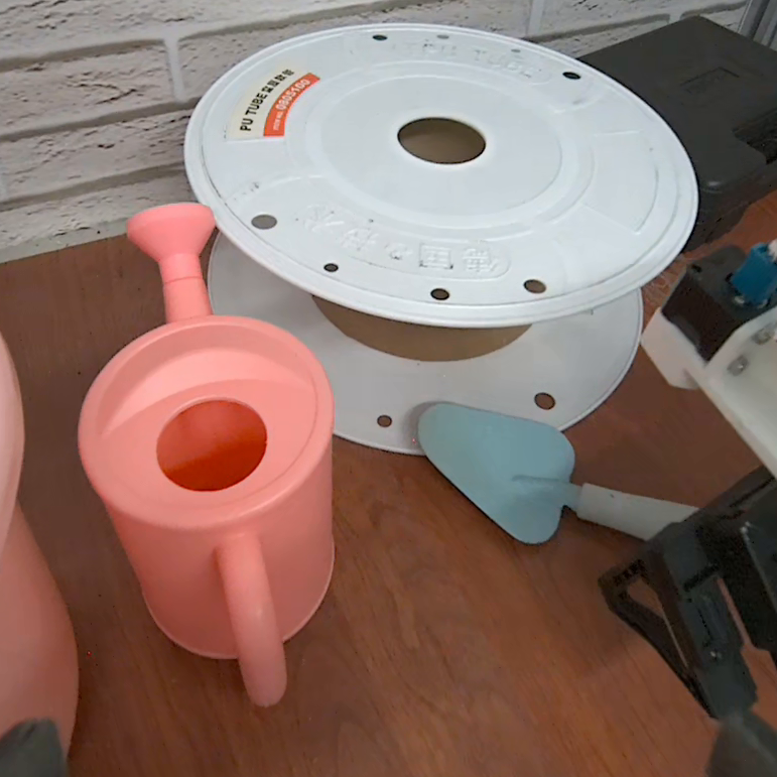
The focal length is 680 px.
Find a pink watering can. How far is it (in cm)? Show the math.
Position in the image: (206, 409)
Edges: (81, 455), (329, 455)
Size in pixels = 329 - 81 = 248 px
Physical size ≈ 8.8 cm
Depth = focal length · physical size / size in pixels = 680 · 8.8 / 248 = 24.1 cm
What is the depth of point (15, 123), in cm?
45.4
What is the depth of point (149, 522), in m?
0.230
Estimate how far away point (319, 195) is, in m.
0.368
